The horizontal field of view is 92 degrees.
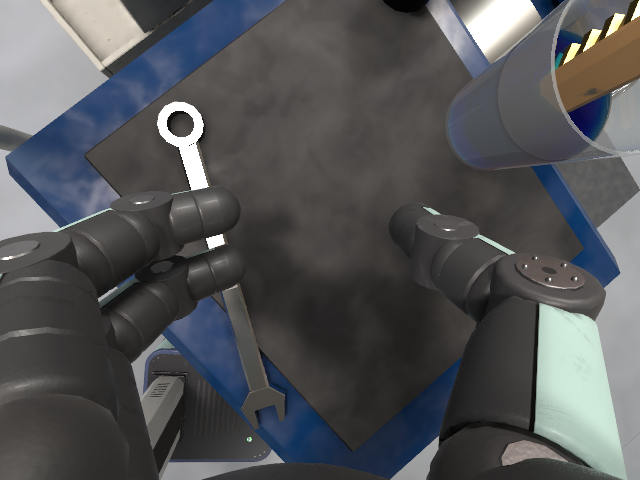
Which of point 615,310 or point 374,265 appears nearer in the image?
point 374,265

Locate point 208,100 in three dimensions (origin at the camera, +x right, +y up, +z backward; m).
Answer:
(-0.080, 0.100, -0.222)

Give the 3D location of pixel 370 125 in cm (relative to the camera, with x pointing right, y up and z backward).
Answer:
(3.9, 8.9, -23.9)

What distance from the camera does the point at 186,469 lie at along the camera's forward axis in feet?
5.12

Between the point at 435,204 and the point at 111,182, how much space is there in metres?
0.24

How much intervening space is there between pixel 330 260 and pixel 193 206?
139 mm

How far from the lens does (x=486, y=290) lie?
0.10 meters

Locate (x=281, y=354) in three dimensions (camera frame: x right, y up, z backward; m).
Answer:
(-0.030, -0.090, -0.243)

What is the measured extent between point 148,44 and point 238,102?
2.640 ft

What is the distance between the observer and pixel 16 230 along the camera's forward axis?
4.508ft

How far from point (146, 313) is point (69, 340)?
5.9cm

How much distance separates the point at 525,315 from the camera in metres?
0.07

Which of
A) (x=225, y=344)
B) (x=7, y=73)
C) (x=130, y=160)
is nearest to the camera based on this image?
(x=130, y=160)

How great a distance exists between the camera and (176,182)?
223 mm

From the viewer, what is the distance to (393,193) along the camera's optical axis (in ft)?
0.81

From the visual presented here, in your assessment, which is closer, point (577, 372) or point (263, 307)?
point (577, 372)

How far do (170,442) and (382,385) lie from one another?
1237 mm

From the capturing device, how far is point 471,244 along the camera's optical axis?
0.11 metres

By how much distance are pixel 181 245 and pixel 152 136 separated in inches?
5.38

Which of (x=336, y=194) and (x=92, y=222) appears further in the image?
(x=336, y=194)

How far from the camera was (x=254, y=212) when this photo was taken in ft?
0.76

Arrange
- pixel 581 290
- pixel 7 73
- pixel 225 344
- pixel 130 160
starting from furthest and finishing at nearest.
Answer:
pixel 7 73 > pixel 225 344 > pixel 130 160 > pixel 581 290

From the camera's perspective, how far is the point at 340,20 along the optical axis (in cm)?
23.0
